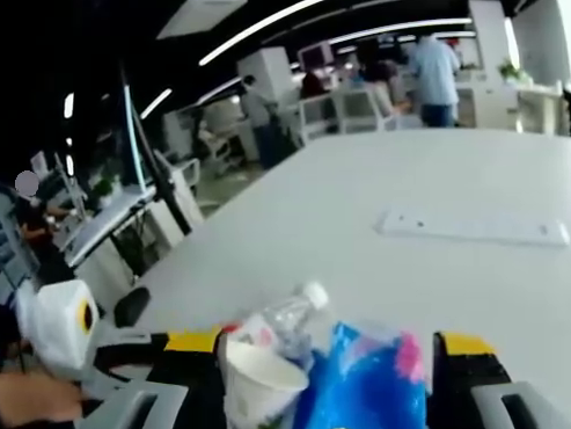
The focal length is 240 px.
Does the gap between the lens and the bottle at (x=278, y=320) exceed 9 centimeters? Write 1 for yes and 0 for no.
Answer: 1
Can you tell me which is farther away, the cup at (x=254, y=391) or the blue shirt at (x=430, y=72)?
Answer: The blue shirt, I'd say.
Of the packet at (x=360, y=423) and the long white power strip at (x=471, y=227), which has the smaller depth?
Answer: The closer one is the packet.
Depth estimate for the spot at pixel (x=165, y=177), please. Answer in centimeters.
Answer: 62.9 centimeters or so.
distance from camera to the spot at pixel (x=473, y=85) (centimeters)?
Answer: I'd say 183.9 centimeters.
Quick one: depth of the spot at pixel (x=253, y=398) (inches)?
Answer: 4.8 inches.
